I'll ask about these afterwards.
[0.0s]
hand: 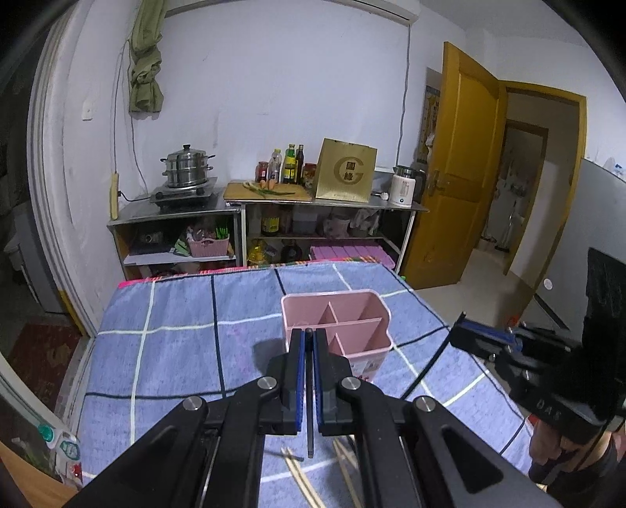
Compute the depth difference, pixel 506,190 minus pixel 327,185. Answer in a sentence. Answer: Along the optical axis, pixel 506,190 is offset behind pixel 327,185 by 58.3 inches.
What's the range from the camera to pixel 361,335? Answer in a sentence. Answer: Measured from the camera, pixel 361,335 is 13.7 inches away.
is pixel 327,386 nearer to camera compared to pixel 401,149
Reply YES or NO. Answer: YES.
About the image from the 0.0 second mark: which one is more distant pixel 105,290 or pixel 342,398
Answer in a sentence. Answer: Seen from the camera, of pixel 105,290 and pixel 342,398 the further one is pixel 105,290.
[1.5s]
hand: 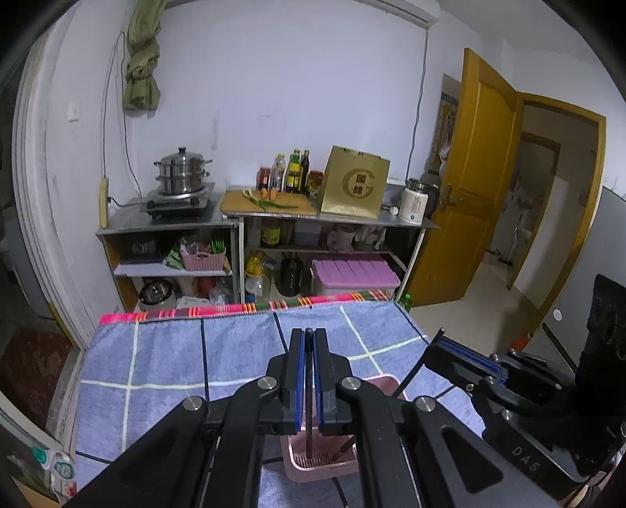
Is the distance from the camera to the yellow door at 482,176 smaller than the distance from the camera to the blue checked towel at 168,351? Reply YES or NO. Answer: NO.
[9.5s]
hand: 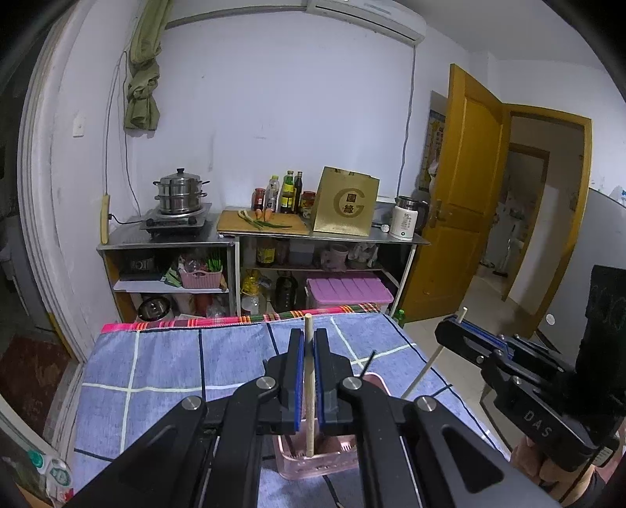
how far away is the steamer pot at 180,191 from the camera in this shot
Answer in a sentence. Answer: The steamer pot at 180,191 lies at roughly 39.5 inches from the camera.
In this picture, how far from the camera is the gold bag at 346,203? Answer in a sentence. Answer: The gold bag at 346,203 lies at roughly 44.0 inches from the camera.
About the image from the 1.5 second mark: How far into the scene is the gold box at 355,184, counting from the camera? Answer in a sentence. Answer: The z-distance from the camera to the gold box at 355,184 is 41.1 inches.
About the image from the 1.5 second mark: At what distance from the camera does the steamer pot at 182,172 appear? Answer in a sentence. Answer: Along the camera's viewing axis, the steamer pot at 182,172 is 36.9 inches out.
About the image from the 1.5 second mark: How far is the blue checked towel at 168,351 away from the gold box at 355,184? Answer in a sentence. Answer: A string stretched from the blue checked towel at 168,351 to the gold box at 355,184 would measure 38.8 inches.
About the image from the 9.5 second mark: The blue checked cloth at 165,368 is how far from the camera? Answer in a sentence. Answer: The distance from the camera to the blue checked cloth at 165,368 is 15.4 inches.
